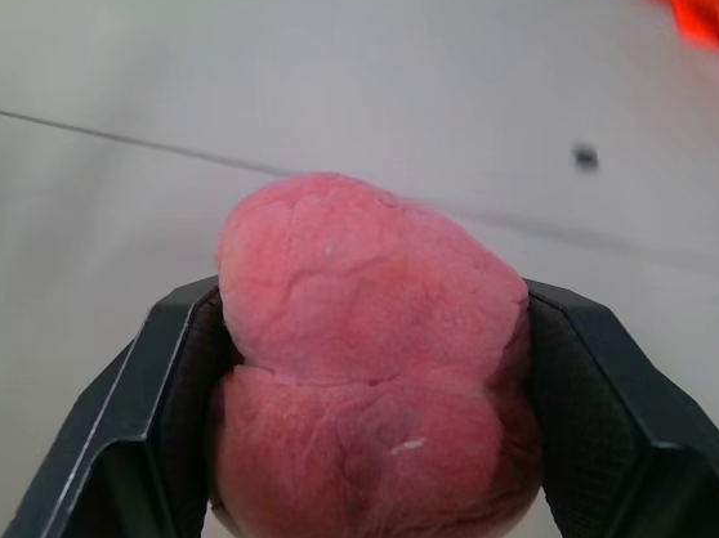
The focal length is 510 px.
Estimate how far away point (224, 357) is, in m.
0.08
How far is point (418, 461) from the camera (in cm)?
6.5
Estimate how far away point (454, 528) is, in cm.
6.7
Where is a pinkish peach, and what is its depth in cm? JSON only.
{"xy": [366, 376], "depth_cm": 6.8}
